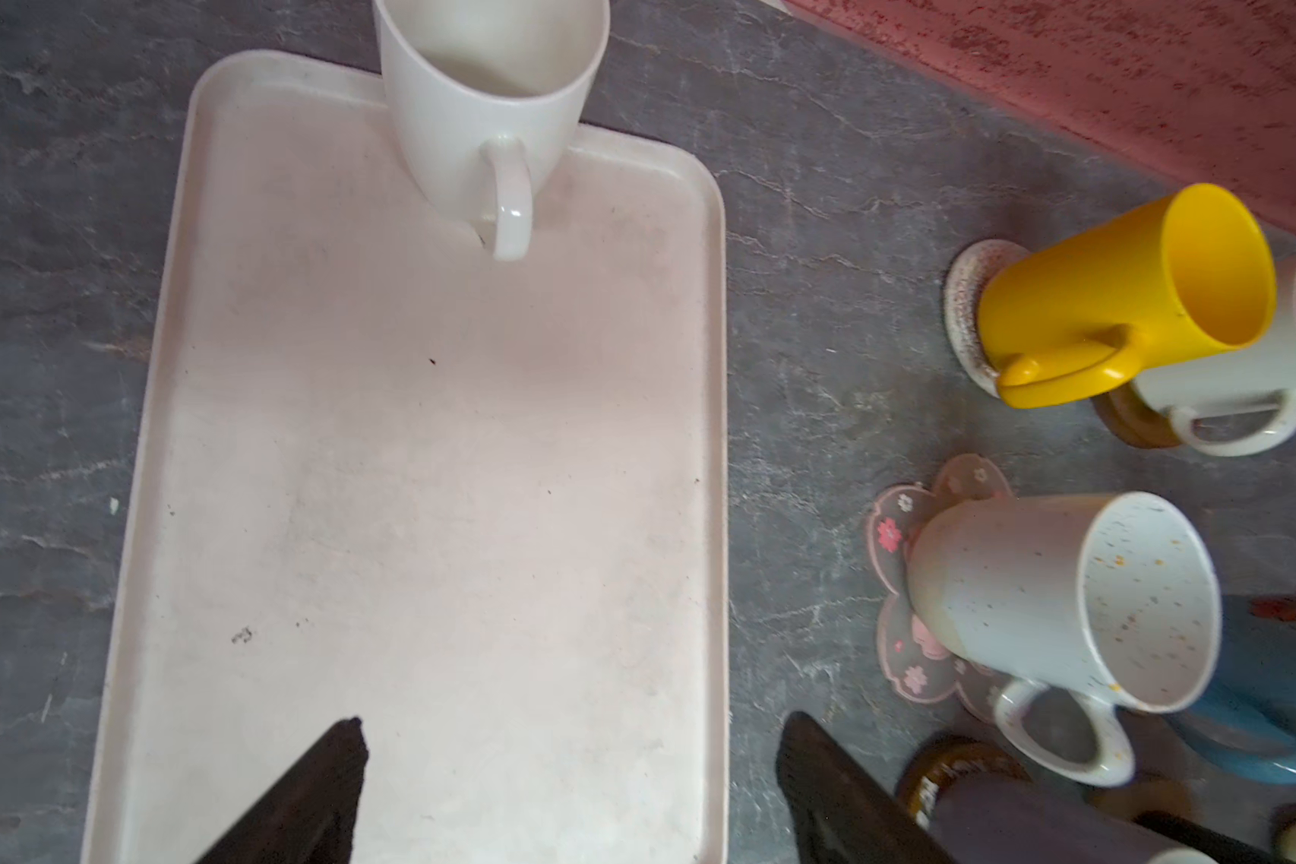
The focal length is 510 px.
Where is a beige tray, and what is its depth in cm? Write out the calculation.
Position in the image: (428, 517)
Endpoints: (136, 475), (726, 554)
Apparent size = √((726 - 136)² + (554 - 475)²) = 595 px
Real size ≈ 27.6 cm
Depth = focal length × real size / apparent size = 510 × 27.6 / 595 = 23.7 cm
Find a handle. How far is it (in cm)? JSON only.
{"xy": [1111, 767], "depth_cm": 22.2}
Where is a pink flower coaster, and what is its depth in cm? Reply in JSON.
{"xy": [924, 669], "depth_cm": 30.7}
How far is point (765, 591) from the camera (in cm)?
29.0
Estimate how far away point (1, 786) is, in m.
0.20
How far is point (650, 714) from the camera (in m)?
0.26
